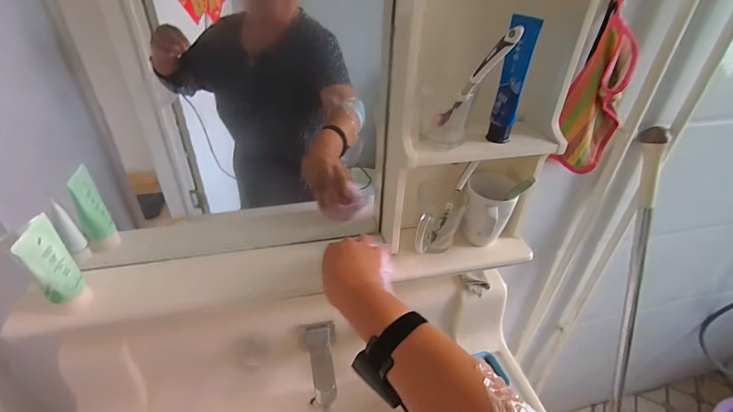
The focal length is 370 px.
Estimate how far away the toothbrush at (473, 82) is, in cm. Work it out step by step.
Edges: (522, 26), (434, 125)
Actual span across the line of sight: about 15.9 cm
Apparent span = sqrt((522 - 434)^2 + (125 - 26)^2) = 132 px
Distance from the camera = focal length * actual span / apparent span = 370 * 15.9 / 132 = 44.6 cm
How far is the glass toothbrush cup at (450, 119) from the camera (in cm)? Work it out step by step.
Edges: (420, 135), (473, 100)
Actual span across the line of sight: about 8.8 cm
Apparent span = sqrt((473 - 420)^2 + (135 - 100)^2) = 64 px
Distance from the camera = focal length * actual span / apparent span = 370 * 8.8 / 64 = 50.9 cm
